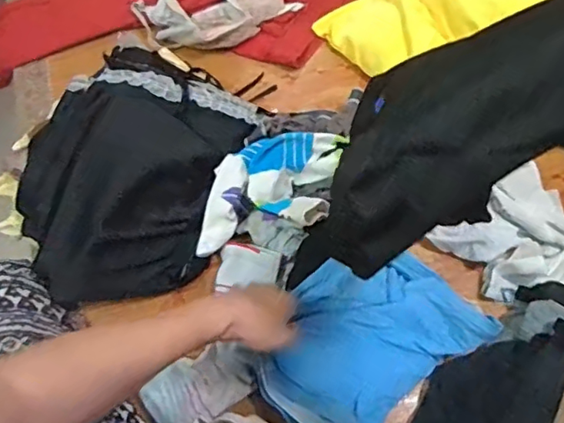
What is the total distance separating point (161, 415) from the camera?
642mm

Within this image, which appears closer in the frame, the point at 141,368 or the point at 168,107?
the point at 141,368

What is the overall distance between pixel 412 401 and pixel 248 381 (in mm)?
207

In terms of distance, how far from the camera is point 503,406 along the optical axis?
663mm

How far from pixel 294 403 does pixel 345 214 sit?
1.002 feet

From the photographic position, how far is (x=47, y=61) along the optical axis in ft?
2.904

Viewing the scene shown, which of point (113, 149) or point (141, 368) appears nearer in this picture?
point (141, 368)

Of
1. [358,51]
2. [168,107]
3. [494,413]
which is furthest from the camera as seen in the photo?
[358,51]

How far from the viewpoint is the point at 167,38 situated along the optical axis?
912mm

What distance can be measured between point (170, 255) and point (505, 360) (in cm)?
42.5

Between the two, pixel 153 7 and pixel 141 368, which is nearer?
pixel 141 368

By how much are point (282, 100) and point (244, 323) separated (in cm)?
46.6

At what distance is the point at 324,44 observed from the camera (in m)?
0.940

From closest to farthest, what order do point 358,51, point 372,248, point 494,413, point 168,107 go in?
point 372,248
point 494,413
point 168,107
point 358,51

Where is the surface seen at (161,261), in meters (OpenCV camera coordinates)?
(-0.156, 0.063, 0.714)

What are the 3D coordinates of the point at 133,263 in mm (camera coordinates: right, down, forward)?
(-189, 65, 703)

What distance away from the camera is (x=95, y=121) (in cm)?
74.6

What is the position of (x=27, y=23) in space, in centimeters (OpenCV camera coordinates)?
(-42.9, -31.6, 89.8)

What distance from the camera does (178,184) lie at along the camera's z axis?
0.739 meters

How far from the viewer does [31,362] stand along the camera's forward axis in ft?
1.401

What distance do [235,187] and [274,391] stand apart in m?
0.262

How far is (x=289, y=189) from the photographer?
78.9 cm

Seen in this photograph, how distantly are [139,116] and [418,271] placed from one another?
43.1 cm
